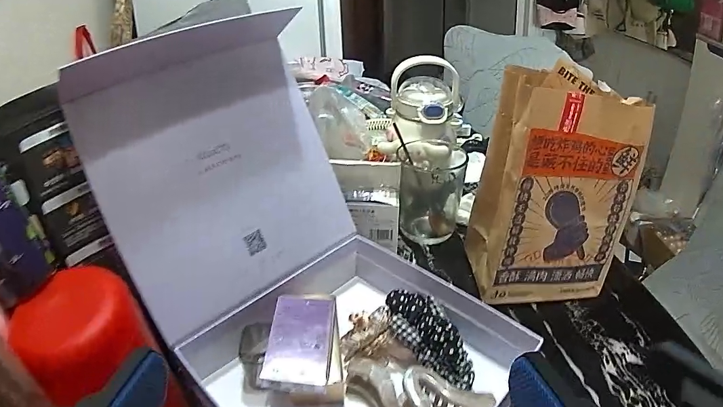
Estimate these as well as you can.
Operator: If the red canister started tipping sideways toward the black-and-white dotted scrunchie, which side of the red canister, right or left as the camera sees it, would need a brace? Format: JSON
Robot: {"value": "right"}
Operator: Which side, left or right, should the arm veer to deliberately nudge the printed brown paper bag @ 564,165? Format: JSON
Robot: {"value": "right"}
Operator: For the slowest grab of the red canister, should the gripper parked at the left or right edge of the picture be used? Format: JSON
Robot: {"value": "right"}
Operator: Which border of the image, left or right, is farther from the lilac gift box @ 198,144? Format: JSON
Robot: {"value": "right"}
